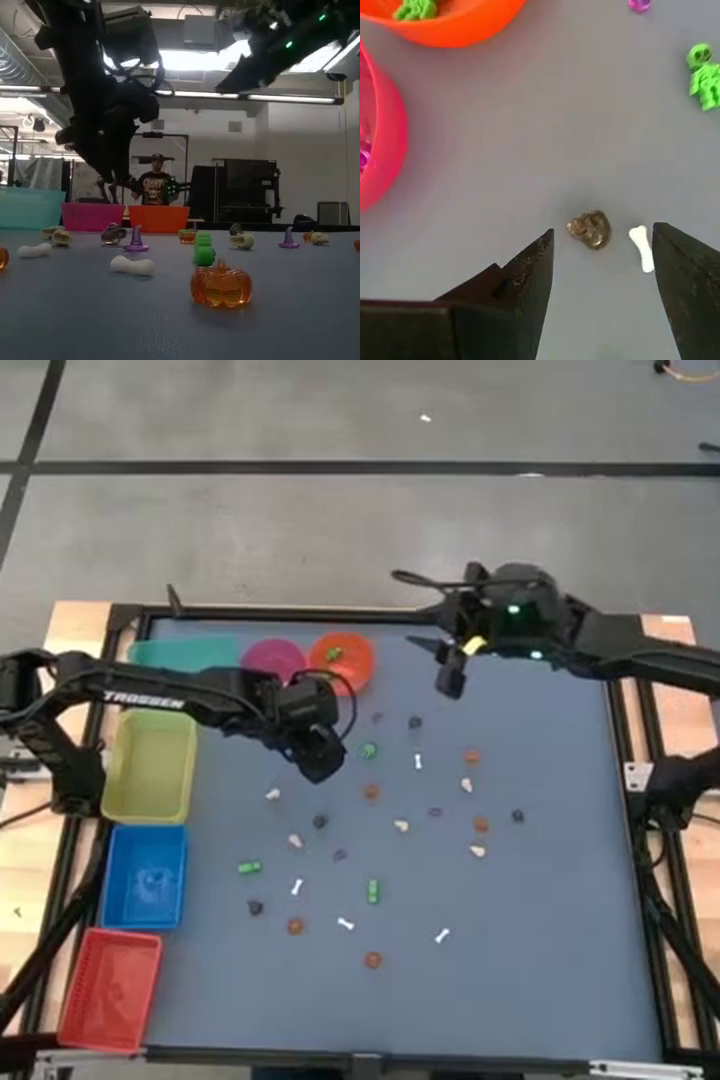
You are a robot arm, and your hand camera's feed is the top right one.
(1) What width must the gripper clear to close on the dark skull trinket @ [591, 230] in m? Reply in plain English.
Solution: From the image, the width of the dark skull trinket @ [591, 230] is estimated at 0.019 m.
